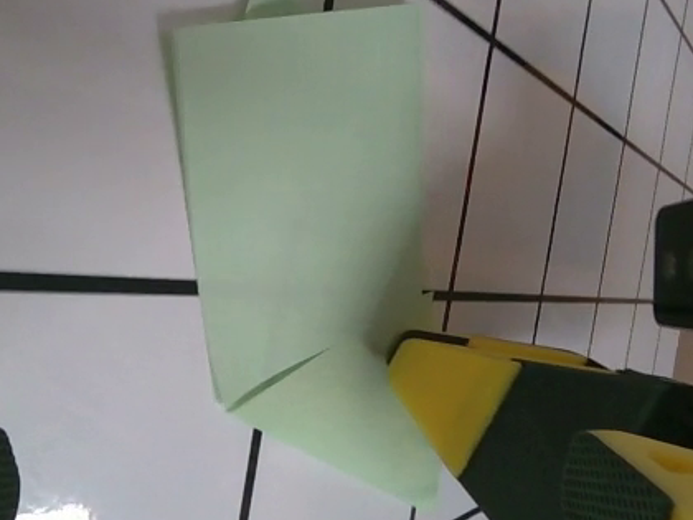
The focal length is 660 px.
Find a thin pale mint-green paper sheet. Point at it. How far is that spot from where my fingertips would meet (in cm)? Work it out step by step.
Where the fingertips would meet: pixel (290, 459), depth ≈ 9.4 cm
Thin pale mint-green paper sheet: pixel (301, 106), depth ≈ 17.4 cm
Forward = object depth − fingertip depth = 17.4 − 9.4 = 8.0 cm
Right of the fingertips ≈ 0.4 cm
Down from the fingertips ≈ -6.5 cm
Total distance = √(forward² + right² + down²) = √(8.0² + 0.4² + (-6.5)²) = 10.3 cm
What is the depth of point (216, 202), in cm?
15.6
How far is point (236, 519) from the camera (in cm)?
17.6
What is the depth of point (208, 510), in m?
0.168
